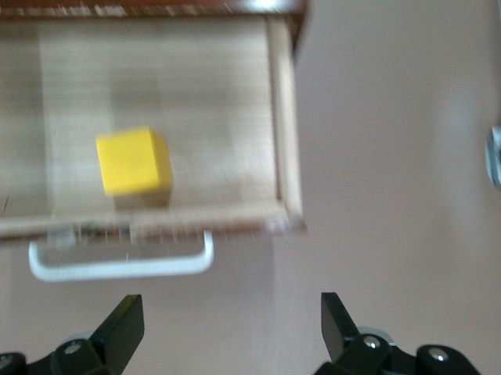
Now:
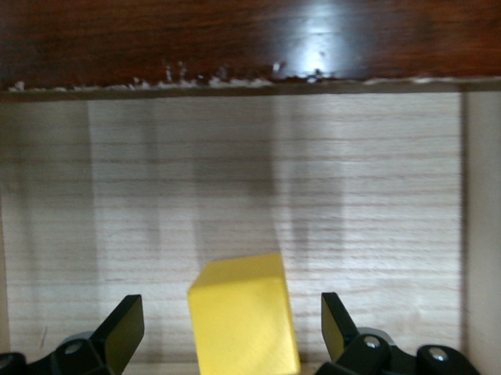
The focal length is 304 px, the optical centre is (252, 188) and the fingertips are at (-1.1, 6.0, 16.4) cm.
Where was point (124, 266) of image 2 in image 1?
[63, 149]
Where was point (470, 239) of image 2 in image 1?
[275, 129]
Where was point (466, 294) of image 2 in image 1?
[278, 163]
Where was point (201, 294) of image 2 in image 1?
[105, 143]
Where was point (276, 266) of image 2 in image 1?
[152, 130]
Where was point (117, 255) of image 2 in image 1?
[59, 141]
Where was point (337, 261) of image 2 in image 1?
[197, 140]
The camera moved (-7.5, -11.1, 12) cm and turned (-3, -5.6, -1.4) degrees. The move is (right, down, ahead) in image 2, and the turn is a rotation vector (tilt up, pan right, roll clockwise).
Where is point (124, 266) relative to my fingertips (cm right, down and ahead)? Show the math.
Match in image 1: (63, 149)
Lens distortion: small
With the camera's turn undone = (63, 149) rotated by (3, 5.6, 1.4) degrees = (102, 131)
Parallax in y = 131 − 266 = -135 px
Pixels from centre = 131 − 188 = -57 px
Depth = (focal length × move down − pixels from centre × move ahead) / parallax = (304 × (-11.1) − (-57) × 12) / (-135) = (-3374.4 − (-684)) / (-135) = -2690.4 / (-135) = 19.9 cm
Right of the camera ≈ -8.5 cm
Down from the camera ≈ 5.2 cm
Offset = (right, down, depth) − fingertips = (-8.5, 5.2, 19.9) − (-1.1, 6.0, 16.4) = (-7.4, -0.8, 3.5) cm
Would closing now pinch that exact spot? no
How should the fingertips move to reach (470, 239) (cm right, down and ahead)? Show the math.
Match in image 1: (275, 129)
Lens distortion: small
With the camera's turn undone = (275, 129) rotated by (3, 5.6, 1.4) degrees = (307, 112)
Parallax in x = 307 − 470 = -163 px
Pixels from centre = 307 − 252 = 55 px
Depth = (focal length × move right − pixels from centre × move ahead) / parallax = (304 × (-7.5) − 55 × 12) / (-163) = (-2280 − 660) / (-163) = -2940 / (-163) = 18.0 cm
Right of the camera ≈ 13.1 cm
Down from the camera ≈ 3.1 cm
Offset = (right, down, depth) − fingertips = (13.1, 3.1, 18.0) − (-1.1, 6.0, 16.4) = (14.2, -2.9, 1.6) cm
Would closing now pinch that exact spot? no
